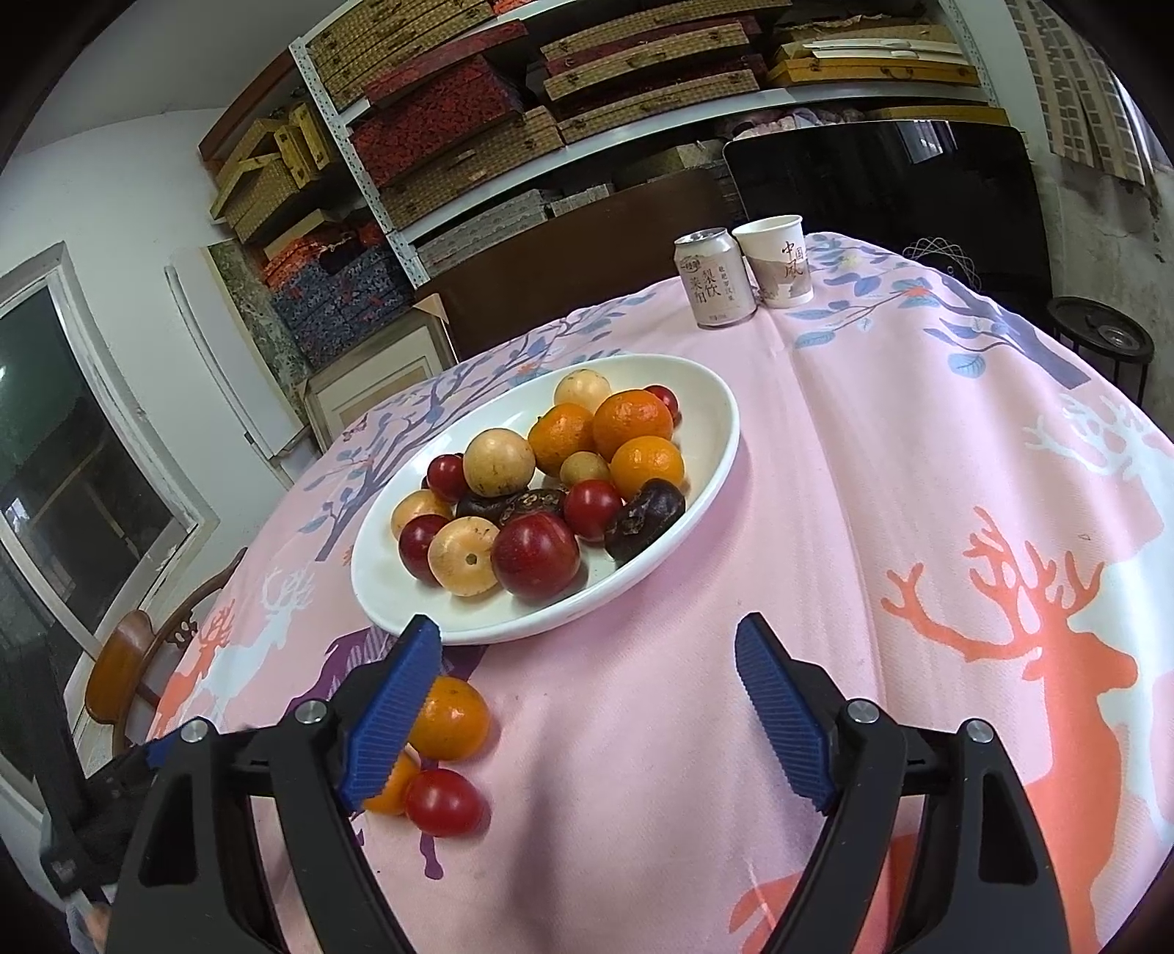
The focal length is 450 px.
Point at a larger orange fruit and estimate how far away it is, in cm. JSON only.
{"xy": [629, 415], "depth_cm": 23.9}
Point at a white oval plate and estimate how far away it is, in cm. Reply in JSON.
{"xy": [389, 594], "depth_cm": 24.4}
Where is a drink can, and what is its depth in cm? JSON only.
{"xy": [706, 256], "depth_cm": 35.7}
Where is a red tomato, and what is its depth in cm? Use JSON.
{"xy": [442, 803], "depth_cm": 13.2}
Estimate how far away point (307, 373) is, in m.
1.417
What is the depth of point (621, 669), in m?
0.176
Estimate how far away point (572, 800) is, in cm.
13.8
